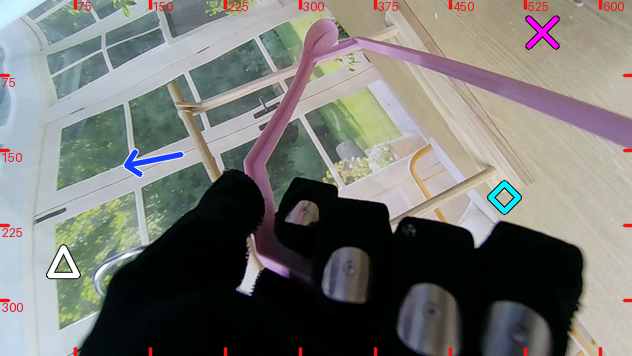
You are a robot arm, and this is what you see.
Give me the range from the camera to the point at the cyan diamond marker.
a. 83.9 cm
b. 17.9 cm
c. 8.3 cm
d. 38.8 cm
d

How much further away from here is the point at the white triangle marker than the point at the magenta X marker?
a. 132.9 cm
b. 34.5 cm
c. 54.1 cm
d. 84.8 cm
b

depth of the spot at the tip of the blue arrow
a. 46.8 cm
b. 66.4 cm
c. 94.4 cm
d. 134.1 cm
b

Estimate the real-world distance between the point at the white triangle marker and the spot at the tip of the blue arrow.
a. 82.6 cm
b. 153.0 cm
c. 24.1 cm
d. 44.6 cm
c

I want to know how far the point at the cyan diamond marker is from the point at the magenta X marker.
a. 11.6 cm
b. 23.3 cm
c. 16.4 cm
b

